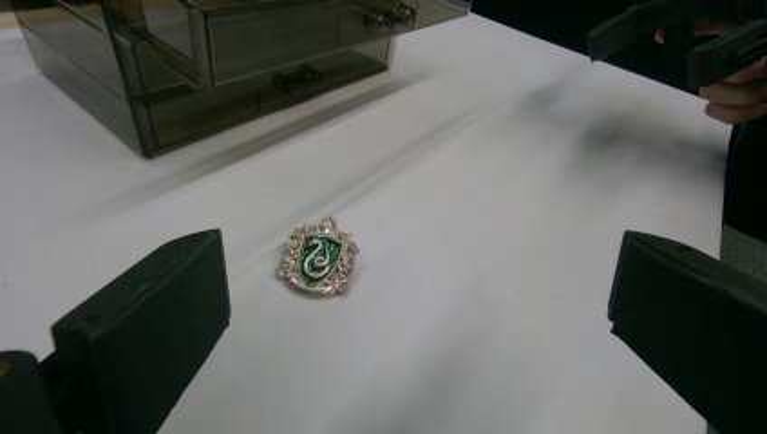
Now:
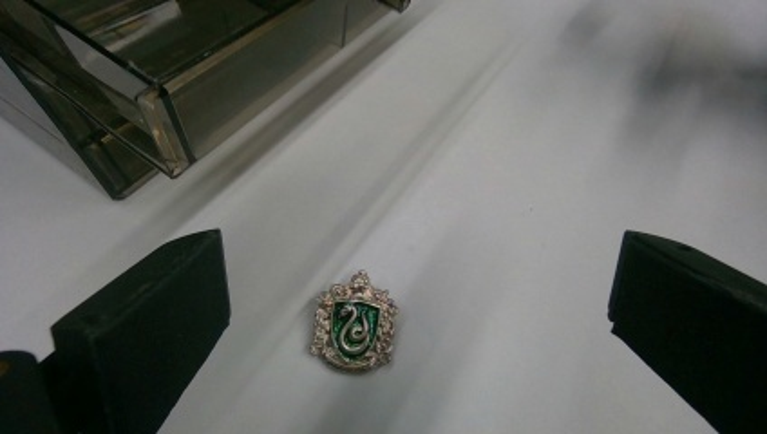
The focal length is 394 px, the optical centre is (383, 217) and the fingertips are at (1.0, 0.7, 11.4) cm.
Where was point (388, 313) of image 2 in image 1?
[348, 251]
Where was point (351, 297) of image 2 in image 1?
[319, 233]
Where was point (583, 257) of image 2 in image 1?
[531, 248]
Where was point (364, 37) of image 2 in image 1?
[363, 87]
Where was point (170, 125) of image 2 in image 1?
[204, 42]
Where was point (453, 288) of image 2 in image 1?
[412, 251]
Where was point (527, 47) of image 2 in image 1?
[495, 107]
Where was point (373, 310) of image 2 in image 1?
[336, 245]
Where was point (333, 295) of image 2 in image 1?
[305, 232]
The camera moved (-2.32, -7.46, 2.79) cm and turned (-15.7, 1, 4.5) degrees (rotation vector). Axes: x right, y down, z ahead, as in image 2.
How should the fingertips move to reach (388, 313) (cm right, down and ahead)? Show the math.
Same point in image 1: (348, 251)
Lens distortion: small
With the camera's turn undone = (348, 251) rotated by (15.7, -1, -4.5) degrees = (339, 145)
Disparity in y = 145 − 313 = -168 px
Pixels from centre = 145 − 217 = -72 px
Depth = (focal length × move down − pixels from centre × move ahead) ÷ disparity = (394 × (-7.46) − (-72) × 2.79) ÷ (-168) = (-2939.24 − (-200.88)) ÷ (-168) = -2738.36 ÷ (-168) = 16.3 cm
Right of the camera = (x − centre x) × depth ÷ focal length = (388 − 383) × 16.3 ÷ 394 = 0.2 cm
Down from the camera = (y − centre y) × depth ÷ focal length = (313 − 217) × 16.3 ÷ 394 = 4.0 cm
Offset = (right, down, depth) − fingertips = (0.2, 4.0, 16.3) − (1.0, 0.7, 11.4) = (-0.8, 3.3, 4.9) cm
Between the fingers? no
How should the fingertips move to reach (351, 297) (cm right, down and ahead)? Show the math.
Same point in image 1: (319, 233)
Lens distortion: small
With the camera's turn undone = (319, 233) rotated by (15.7, -1, -4.5) degrees = (307, 129)
Disparity in y = 129 − 297 = -168 px
Pixels from centre = 129 − 217 = -88 px
Depth = (focal length × move down − pixels from centre × move ahead) ÷ disparity = (394 × (-7.46) − (-88) × 2.79) ÷ (-168) = (-2939.24 − (-245.52)) ÷ (-168) = -2693.72 ÷ (-168) = 16.0 cm
Right of the camera = (x − centre x) × depth ÷ focal length = (351 − 383) × 16.0 ÷ 394 = -1.3 cm
Down from the camera = (y − centre y) × depth ÷ focal length = (297 − 217) × 16.0 ÷ 394 = 3.2 cm
Offset = (right, down, depth) − fingertips = (-1.3, 3.2, 16.0) − (1.0, 0.7, 11.4) = (-2.3, 2.5, 4.6) cm
Between the fingers? no
